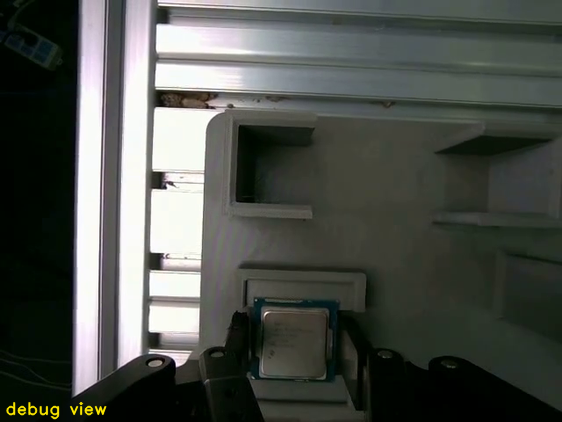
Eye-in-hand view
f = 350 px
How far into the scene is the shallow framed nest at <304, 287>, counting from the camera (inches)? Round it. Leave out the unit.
6
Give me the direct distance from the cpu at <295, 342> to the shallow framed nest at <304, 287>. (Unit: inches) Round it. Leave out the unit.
1
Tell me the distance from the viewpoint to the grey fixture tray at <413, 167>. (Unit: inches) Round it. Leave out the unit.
6
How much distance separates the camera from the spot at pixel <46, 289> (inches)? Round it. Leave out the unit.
39
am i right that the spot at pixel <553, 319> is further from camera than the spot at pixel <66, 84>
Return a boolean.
false
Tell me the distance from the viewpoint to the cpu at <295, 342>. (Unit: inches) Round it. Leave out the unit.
6
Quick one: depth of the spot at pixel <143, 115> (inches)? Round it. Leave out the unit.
7
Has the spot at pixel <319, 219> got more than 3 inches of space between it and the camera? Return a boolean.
true
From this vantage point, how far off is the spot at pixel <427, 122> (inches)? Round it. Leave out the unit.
6
